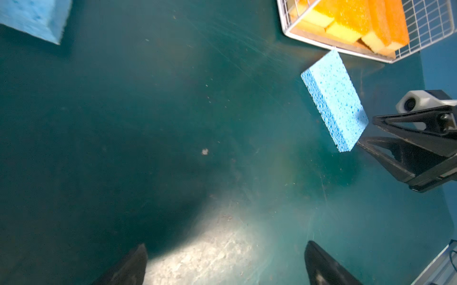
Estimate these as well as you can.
Is the light blue sponge seen at (37, 17) left or right of the robot hand? Answer: To line up with the light blue sponge seen at (37, 17), the gripper must shift left.
What's the tool-frame vertical offset between the gripper's line and the light blue sponge seen at (37, 17)? Answer: In the wrist view, the vertical jog that puts the tool tip in line with the light blue sponge seen at (37, 17) is 114 millimetres up.
How much more must the gripper move forward for its fingers to be level with the light blue sponge seen at (37, 17)? Answer: Ignoring sideways offset, the light blue sponge seen at (37, 17) is ahead of the fingertips along the approach axis by 58 millimetres.
